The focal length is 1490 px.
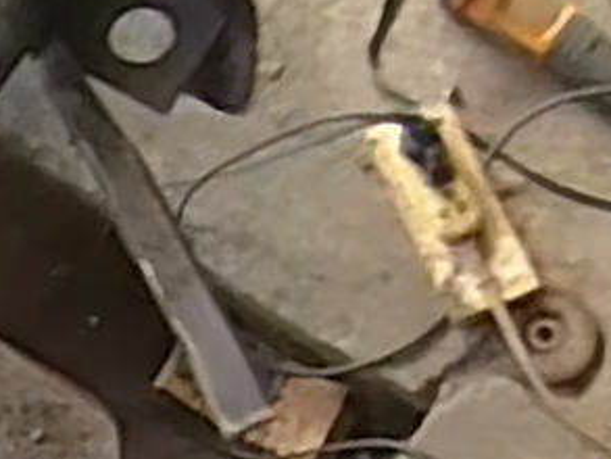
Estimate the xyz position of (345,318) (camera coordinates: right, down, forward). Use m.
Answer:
(0.034, 0.077, 1.285)

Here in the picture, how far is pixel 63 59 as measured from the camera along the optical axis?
2.112 ft

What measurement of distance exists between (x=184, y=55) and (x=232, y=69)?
0.076 ft

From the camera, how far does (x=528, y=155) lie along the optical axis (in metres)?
1.340

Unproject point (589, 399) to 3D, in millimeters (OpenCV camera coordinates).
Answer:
(245, 147, 1279)

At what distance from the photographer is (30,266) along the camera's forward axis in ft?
4.527

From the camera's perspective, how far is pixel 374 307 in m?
1.286

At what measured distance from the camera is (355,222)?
1314 mm

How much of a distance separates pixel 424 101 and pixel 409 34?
0.262 feet

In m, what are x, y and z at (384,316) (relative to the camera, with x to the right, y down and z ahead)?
(0.069, 0.075, 1.285)

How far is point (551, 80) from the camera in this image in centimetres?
135.9

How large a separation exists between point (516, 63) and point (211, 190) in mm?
306

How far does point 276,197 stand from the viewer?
1321 mm

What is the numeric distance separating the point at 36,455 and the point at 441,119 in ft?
1.695

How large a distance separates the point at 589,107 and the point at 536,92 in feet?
0.161

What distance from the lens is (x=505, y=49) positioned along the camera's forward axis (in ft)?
4.523

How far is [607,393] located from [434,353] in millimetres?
154

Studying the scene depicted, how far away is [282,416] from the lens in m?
1.329
